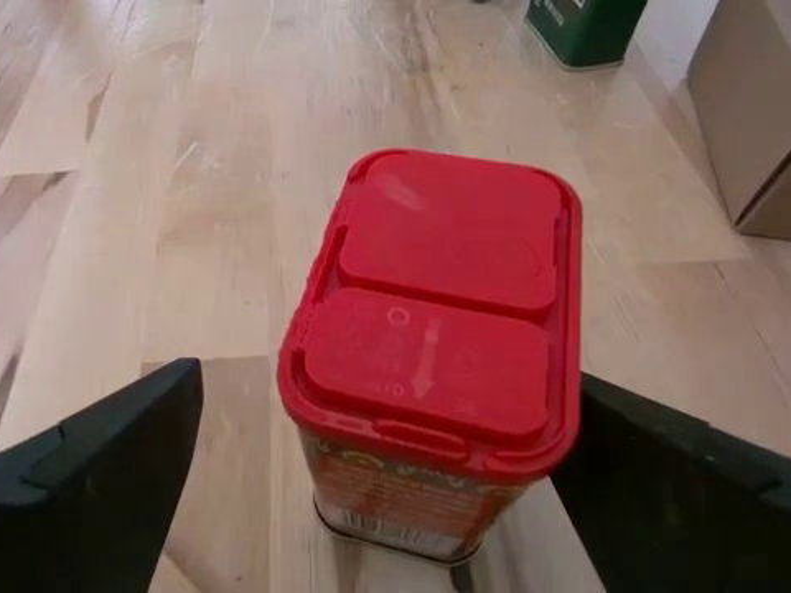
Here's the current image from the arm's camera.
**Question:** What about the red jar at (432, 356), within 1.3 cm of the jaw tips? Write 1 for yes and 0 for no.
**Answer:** 0

